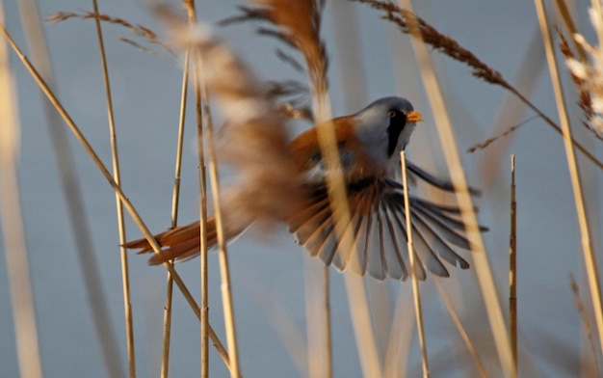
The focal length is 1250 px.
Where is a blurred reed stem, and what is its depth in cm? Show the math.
Position in the image: (222, 250)
Endpoints: (199, 56), (237, 377)
Apparent size = √((237 - 199)² + (377 - 56)²) = 323 px
Physical size ≈ 12.7 cm
Depth = focal length · physical size / apparent size = 1250 · 12.7 / 323 = 49.1 cm
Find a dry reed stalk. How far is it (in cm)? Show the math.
Position in the image: (512, 267)
Endpoints: (512, 155), (514, 373)
Apparent size = √((514 - 512)² + (373 - 155)²) = 218 px
Physical size ≈ 9.7 cm
Depth = focal length · physical size / apparent size = 1250 · 9.7 / 218 = 55.6 cm
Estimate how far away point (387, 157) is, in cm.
78.7
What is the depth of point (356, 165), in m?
0.73
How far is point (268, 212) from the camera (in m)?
0.46
